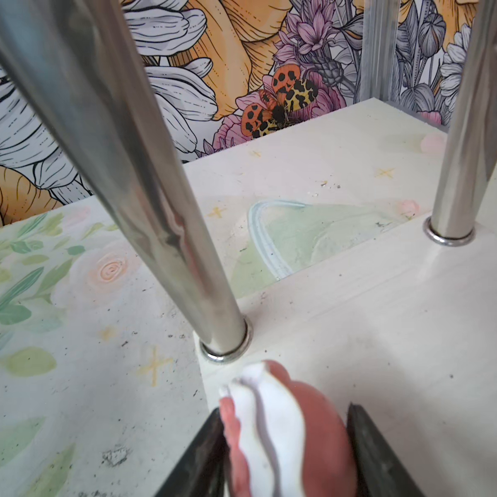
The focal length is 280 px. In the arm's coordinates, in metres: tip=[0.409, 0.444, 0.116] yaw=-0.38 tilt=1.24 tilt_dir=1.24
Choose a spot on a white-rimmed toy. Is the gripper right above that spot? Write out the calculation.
White-rimmed toy: at (259, 413)
Where the gripper would land: (283, 422)
Error right in the image ≈ -0.004 m
Error up in the image ≈ -0.004 m
Image right, in the arm's axes = (cos(yaw), sin(yaw)) = (cos(-0.38), sin(-0.38)) = (0.929, -0.371)
Image up, in the arm's axes = (-sin(yaw), cos(yaw)) = (0.371, 0.929)
Move = error right · image right + error up · image up = -0.004 · (0.929, -0.371) + (-0.004) · (0.371, 0.929) = (-0.005, -0.002) m
Target = tip + move = (0.409, 0.444) + (-0.005, -0.002) = (0.404, 0.442) m
Length of the move = √((-0.005)² + (-0.002)²) = 0.005 m
Lined up (within 0.02 m)? 0.005 < 0.02, so yes
